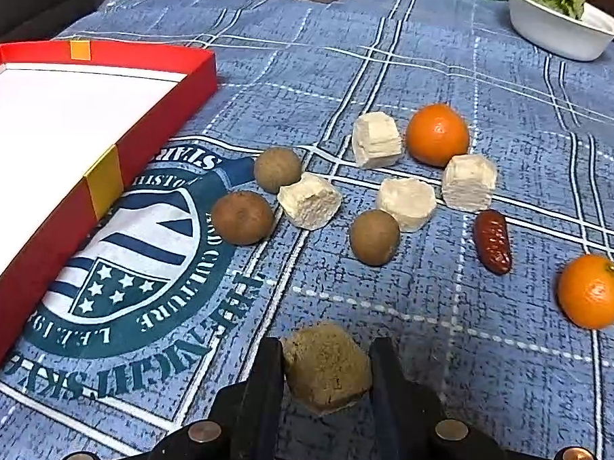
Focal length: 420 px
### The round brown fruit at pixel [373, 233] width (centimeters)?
Approximately 2.1 cm.

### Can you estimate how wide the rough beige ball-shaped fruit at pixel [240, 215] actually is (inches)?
Approximately 1.0 in.

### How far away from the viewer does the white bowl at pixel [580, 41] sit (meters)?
Approximately 0.322 m.

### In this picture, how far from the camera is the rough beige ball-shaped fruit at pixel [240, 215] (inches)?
Approximately 6.7 in.

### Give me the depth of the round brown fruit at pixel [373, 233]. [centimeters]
Approximately 16.6 cm.

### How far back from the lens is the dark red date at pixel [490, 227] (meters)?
Approximately 0.176 m.

